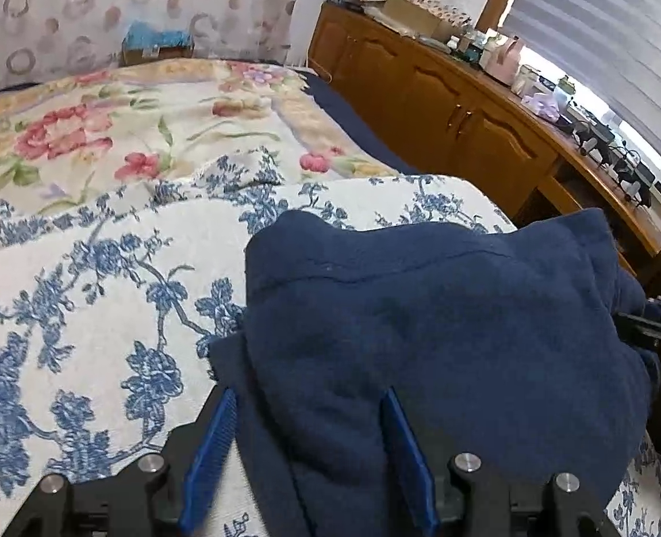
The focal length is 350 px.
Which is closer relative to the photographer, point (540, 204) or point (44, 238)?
point (44, 238)

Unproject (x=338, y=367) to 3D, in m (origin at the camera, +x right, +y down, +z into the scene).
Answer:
(0.003, 0.032, 0.112)

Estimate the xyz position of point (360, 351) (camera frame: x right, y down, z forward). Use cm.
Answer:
(1.0, 2.7, 11.5)

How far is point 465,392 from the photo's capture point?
0.12 meters

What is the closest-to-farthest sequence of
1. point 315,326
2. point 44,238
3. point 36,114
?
point 315,326
point 44,238
point 36,114

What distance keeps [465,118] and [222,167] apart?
100.6 centimetres

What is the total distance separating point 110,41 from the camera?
1.16m

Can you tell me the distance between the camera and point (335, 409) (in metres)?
0.11

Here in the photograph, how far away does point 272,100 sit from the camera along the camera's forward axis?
0.93 m

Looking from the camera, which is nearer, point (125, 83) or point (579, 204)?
point (125, 83)

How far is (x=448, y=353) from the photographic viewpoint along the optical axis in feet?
0.44

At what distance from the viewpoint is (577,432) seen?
116 millimetres

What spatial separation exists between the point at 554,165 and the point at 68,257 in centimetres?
120.8

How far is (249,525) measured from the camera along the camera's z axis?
94 mm

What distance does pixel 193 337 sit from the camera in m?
0.13

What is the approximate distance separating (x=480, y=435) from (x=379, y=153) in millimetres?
868

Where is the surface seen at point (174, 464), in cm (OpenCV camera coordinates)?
(-3.7, 4.7, 6.9)

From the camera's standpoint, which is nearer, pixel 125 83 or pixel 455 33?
pixel 125 83

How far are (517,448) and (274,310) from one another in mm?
110

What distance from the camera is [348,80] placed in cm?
163.9

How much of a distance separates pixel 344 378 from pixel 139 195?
0.50m

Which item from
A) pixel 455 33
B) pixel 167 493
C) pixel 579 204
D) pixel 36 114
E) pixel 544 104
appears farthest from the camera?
pixel 455 33

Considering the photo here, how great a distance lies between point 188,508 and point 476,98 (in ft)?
4.49
